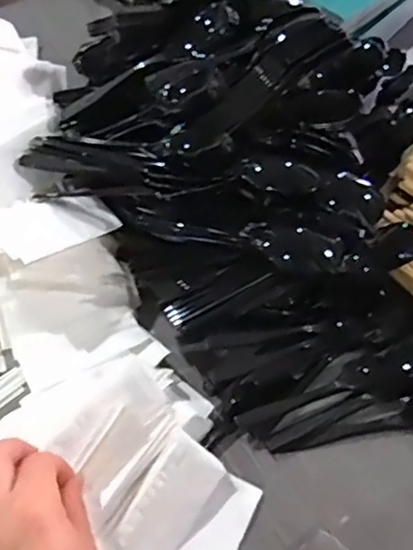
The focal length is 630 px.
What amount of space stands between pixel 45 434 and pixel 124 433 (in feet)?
0.175

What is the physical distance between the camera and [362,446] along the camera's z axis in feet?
1.570

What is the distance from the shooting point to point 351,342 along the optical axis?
0.498 meters

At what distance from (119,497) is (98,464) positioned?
0.089ft

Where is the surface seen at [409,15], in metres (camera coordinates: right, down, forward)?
(0.236, -0.303, 0.714)

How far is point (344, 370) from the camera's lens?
0.508m

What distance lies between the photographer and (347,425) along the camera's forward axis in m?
0.485

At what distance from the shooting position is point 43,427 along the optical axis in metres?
0.420

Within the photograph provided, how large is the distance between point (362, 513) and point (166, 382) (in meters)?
0.165

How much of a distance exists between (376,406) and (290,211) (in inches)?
6.48

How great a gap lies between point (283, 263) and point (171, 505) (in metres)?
0.185

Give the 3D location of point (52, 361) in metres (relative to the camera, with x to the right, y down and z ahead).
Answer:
(-0.113, 0.062, 0.462)

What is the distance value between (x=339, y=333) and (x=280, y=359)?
0.050 m

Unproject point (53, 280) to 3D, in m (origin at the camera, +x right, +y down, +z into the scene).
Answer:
(-0.114, 0.004, 0.467)

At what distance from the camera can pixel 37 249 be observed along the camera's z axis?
1.468 ft

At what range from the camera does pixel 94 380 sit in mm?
451

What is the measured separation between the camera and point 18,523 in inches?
13.03

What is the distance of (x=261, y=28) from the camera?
48.0 centimetres
